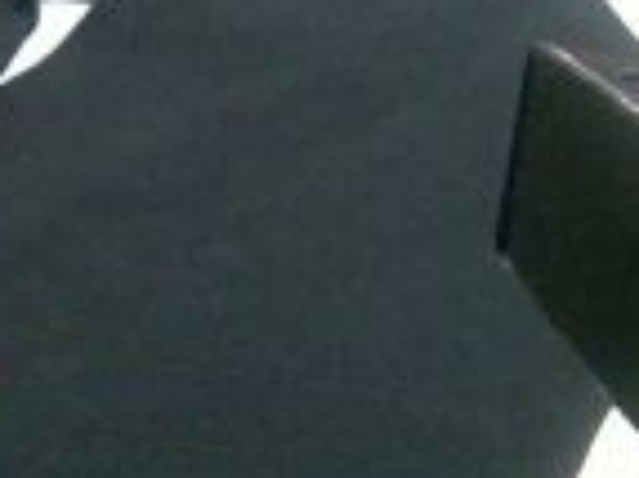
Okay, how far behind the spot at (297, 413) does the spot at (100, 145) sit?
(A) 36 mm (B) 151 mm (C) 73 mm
(A) 36 mm
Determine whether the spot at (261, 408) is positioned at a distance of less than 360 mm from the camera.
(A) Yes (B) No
(A) Yes
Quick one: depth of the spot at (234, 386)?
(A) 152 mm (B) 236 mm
(A) 152 mm
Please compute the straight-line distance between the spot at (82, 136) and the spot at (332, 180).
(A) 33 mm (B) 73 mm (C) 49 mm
(C) 49 mm
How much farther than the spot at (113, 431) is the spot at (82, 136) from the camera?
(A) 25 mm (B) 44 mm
(B) 44 mm
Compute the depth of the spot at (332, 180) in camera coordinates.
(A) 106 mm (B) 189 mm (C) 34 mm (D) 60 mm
(B) 189 mm
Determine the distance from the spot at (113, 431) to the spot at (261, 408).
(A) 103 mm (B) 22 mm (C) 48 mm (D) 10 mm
(B) 22 mm
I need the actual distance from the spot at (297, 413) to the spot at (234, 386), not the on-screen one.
10 mm
